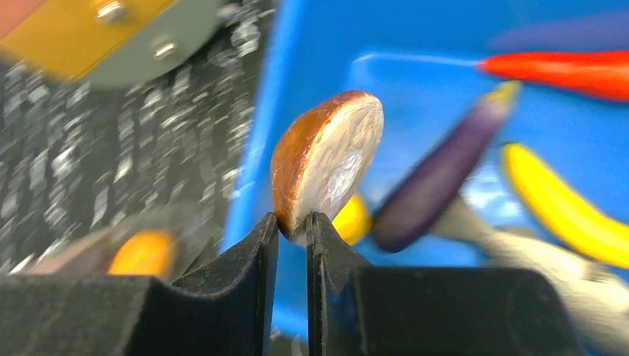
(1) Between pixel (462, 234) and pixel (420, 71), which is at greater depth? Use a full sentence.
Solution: Of pixel (462, 234) and pixel (420, 71), the more distant from the viewpoint is pixel (420, 71).
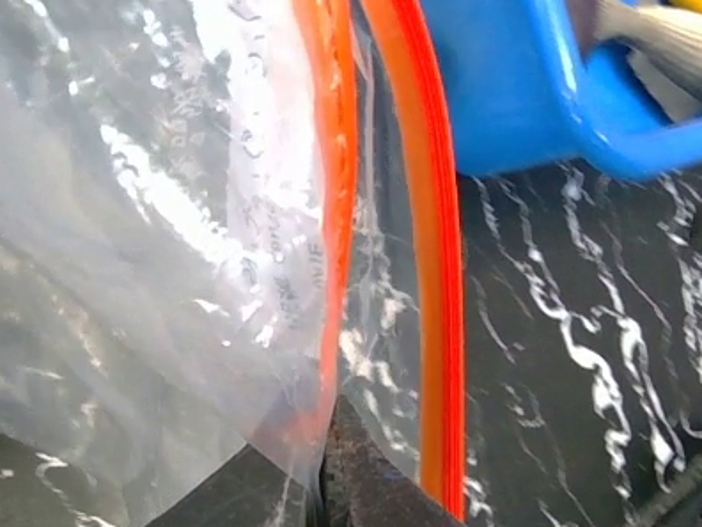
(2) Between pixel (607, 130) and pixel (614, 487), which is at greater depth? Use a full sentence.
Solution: Of pixel (607, 130) and pixel (614, 487), the more distant from the viewpoint is pixel (614, 487).
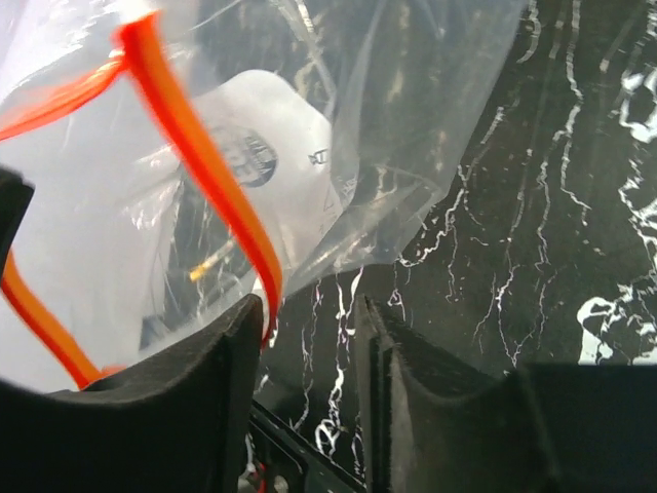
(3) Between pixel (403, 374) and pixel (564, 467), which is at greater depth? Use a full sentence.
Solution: Of pixel (403, 374) and pixel (564, 467), the more distant from the viewpoint is pixel (403, 374).
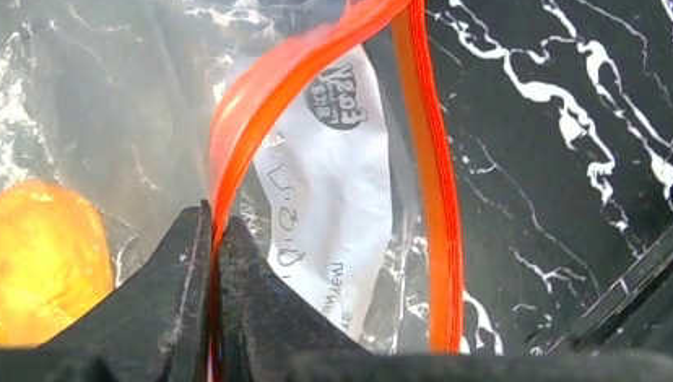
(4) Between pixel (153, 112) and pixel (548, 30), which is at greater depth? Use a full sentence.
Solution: Of pixel (153, 112) and pixel (548, 30), the more distant from the viewpoint is pixel (548, 30).
